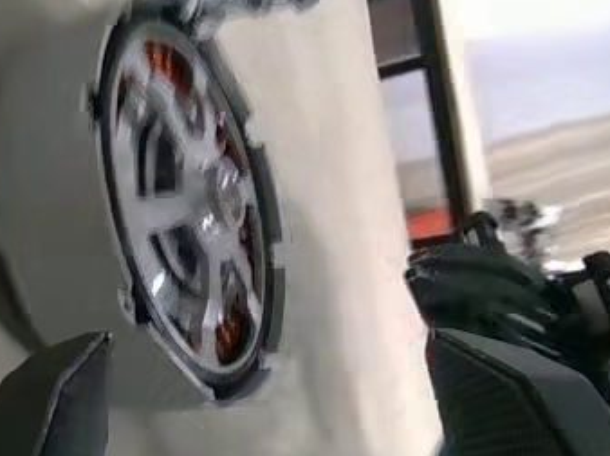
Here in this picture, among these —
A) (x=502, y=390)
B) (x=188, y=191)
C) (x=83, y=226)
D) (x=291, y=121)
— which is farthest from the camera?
(x=291, y=121)

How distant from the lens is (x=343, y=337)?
1.228 ft

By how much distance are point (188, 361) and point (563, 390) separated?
0.08 meters

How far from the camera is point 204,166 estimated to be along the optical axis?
174 mm

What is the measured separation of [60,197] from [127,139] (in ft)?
0.07

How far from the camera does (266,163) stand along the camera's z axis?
217mm

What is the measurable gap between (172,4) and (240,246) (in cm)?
6.3

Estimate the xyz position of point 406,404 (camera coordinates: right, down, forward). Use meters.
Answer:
(0.069, 0.121, 0.490)

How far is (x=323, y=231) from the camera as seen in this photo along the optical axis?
14.71 inches

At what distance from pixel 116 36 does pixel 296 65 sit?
249mm

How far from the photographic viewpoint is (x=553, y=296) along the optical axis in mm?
253

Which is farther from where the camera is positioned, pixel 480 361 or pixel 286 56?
pixel 286 56

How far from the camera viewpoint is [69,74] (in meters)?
0.14

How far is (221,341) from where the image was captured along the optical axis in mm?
166

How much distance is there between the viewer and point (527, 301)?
0.803 feet

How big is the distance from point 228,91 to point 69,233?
85 mm

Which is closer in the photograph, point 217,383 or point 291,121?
point 217,383

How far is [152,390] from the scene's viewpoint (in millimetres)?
147

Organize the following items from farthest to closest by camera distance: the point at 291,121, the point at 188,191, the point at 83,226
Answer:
the point at 291,121
the point at 188,191
the point at 83,226

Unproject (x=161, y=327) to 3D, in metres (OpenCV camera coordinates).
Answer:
(-0.028, 0.019, 0.136)

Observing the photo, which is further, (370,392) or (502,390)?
(370,392)

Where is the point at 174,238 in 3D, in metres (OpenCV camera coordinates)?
(-0.029, 0.002, 0.153)
